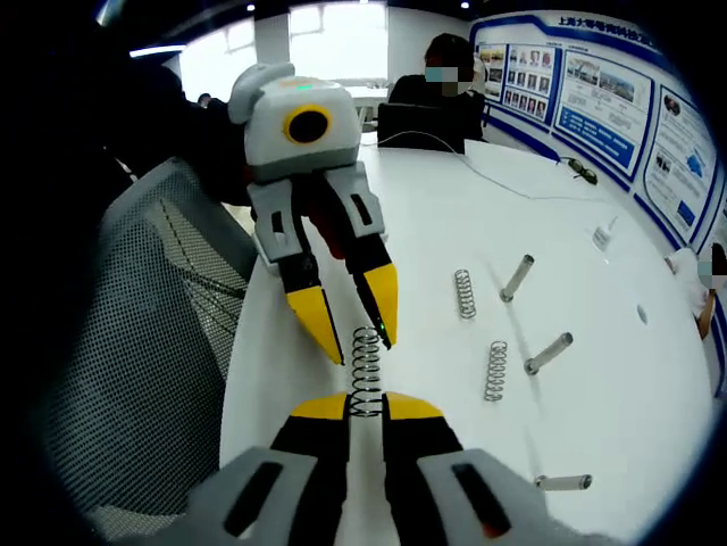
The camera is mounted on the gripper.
The camera is separated from the spot at (356, 231) by 147 mm.
The depth of the spot at (540, 131) is 1842 mm.
When the spot at (459, 295) and the spot at (372, 446) are compared by camera distance, the farther is the spot at (459, 295).
A string stretched from the spot at (540, 131) to the spot at (459, 295) would measure 3080 mm.
